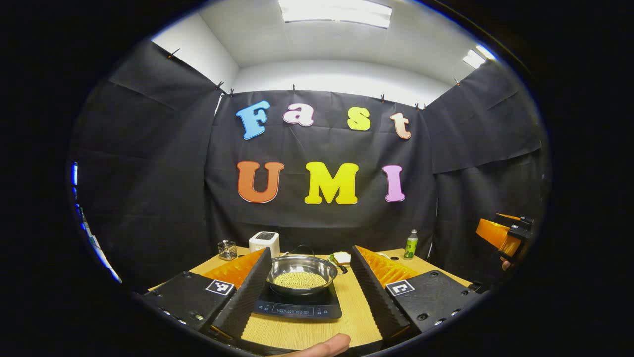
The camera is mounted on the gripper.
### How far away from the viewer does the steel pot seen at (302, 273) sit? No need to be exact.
54 cm

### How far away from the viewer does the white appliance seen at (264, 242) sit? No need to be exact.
65 cm

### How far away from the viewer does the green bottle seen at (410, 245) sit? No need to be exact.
71 cm

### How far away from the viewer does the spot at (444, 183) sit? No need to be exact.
98 cm

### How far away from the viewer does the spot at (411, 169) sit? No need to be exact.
114 cm

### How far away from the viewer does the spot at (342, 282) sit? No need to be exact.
55 cm

